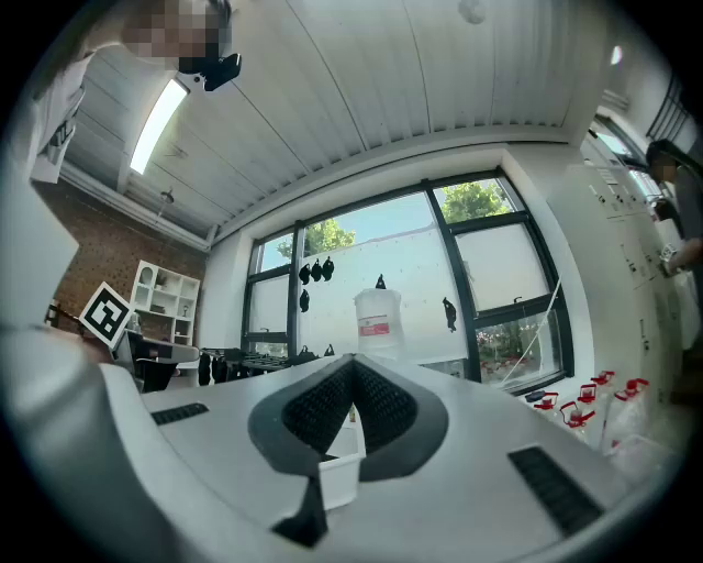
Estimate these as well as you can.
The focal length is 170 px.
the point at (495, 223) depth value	1.3 m
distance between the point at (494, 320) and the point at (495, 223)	0.9 m
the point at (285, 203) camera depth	2.1 m
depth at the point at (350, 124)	1.4 m
